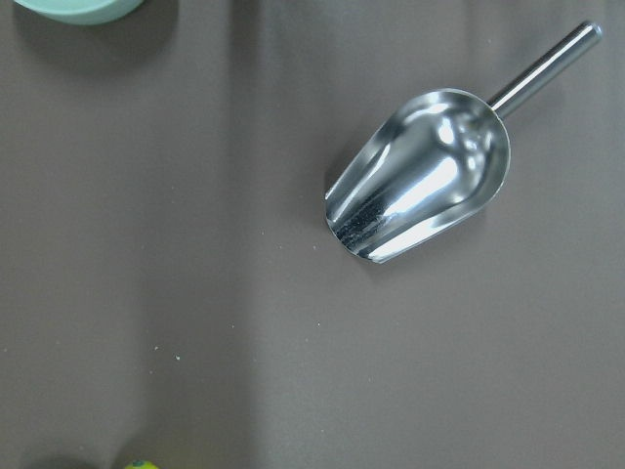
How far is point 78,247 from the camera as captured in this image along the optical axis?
1.214ft

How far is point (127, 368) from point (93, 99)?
0.224 meters

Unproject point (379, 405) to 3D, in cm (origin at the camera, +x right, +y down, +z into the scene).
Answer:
(5.4, 14.2, 37.3)

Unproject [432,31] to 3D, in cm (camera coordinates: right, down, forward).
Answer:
(10.0, -16.9, 38.0)

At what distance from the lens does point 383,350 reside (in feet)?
1.226

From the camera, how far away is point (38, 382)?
367 millimetres

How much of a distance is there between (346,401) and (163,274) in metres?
0.183

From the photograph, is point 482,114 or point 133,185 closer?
point 482,114

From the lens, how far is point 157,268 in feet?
1.218

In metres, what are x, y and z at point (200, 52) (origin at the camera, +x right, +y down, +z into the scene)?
(-0.094, -0.150, 0.375)

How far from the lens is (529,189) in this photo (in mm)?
379

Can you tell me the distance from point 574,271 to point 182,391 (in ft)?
1.119

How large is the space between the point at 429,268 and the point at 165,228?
0.221 metres

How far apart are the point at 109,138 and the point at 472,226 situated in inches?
12.17

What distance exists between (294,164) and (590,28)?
238mm

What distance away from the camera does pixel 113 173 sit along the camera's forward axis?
0.372 m

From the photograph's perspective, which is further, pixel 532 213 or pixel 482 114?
pixel 532 213

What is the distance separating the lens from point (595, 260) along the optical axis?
379mm

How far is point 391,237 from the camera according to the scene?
1.164ft

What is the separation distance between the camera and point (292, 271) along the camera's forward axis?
373mm
